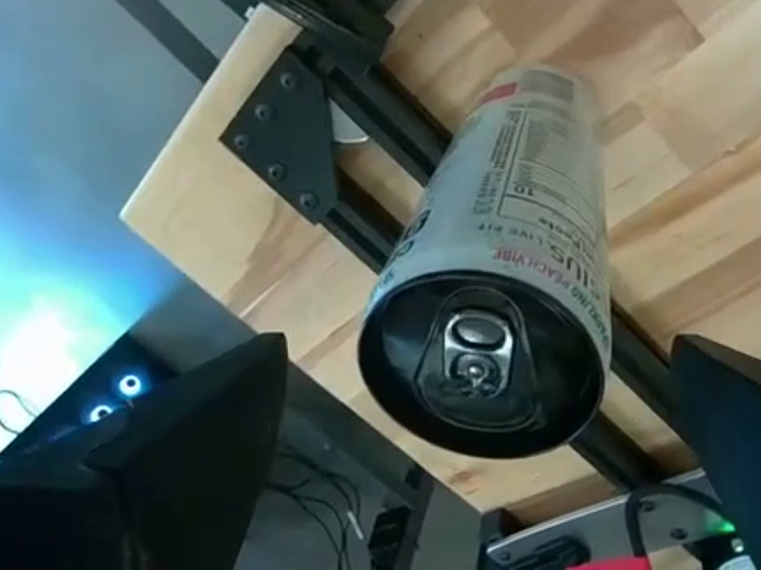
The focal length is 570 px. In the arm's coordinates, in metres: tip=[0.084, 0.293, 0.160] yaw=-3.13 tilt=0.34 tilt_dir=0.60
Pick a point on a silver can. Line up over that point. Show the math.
Silver can: at (505, 270)
Spot straight below the gripper: (493, 325)
Offset right in the picture ≈ 0.002 m
Offset up in the picture ≈ 0.014 m
Picture right, in the arm's axes = (cos(yaw), sin(yaw)) = (cos(-3.13), sin(-3.13)) = (-1.000, -0.012)
Picture up, in the arm's axes = (-sin(yaw), cos(yaw)) = (0.012, -1.000)
Move = offset right × picture right + offset up × picture up = 0.002 × (-1.000, -0.012) + 0.014 × (0.012, -1.000) = (-0.002, -0.014) m
New position = tip + move = (0.084, 0.293) + (-0.002, -0.014) = (0.082, 0.279) m
Length of the move = √((-0.002)² + (-0.014)²) = 0.014 m
Lined up to begin with (within 0.02 m)? 0.014 < 0.02, so yes
